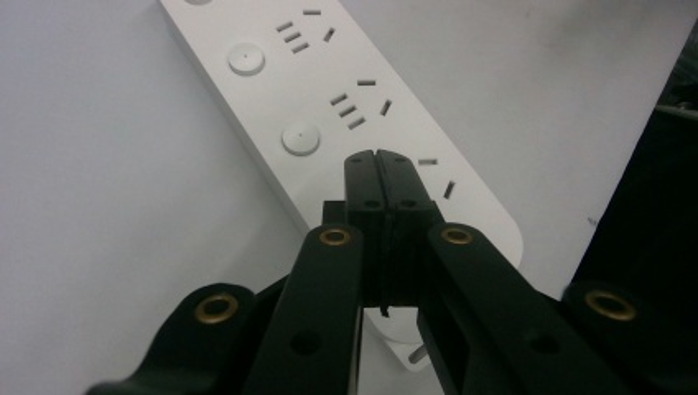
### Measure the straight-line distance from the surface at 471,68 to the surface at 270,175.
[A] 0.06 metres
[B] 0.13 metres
[B]

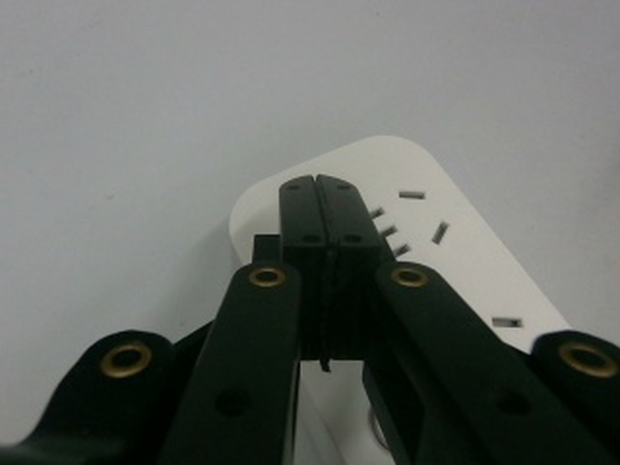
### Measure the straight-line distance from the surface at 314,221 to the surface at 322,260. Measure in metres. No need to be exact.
0.01 metres.

